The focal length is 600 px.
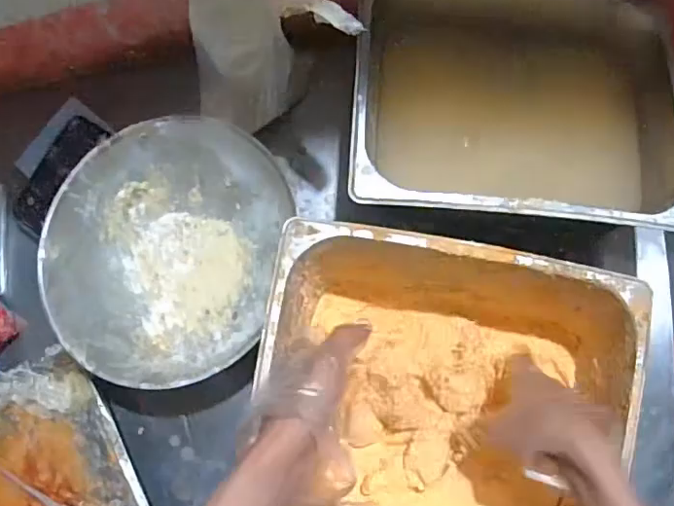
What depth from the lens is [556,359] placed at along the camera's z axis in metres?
0.594

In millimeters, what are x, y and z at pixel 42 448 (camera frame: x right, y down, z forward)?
(-340, 210, 596)

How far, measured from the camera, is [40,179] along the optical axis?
66.6 cm

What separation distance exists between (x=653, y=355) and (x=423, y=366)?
27.3 cm

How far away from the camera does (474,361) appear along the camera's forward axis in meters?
0.576

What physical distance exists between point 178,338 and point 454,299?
0.951 feet

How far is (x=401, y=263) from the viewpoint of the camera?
1.913 ft

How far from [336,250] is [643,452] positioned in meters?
0.390

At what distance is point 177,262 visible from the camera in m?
0.637

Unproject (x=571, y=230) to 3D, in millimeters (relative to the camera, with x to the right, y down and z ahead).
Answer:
(259, -32, 631)

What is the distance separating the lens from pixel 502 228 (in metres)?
0.632

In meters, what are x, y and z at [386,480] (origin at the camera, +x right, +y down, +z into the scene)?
(0.049, 0.219, 0.545)

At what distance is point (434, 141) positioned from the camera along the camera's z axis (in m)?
0.624

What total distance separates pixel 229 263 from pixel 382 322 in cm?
17.7

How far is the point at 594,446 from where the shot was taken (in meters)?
0.396

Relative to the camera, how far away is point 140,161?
61.8 cm
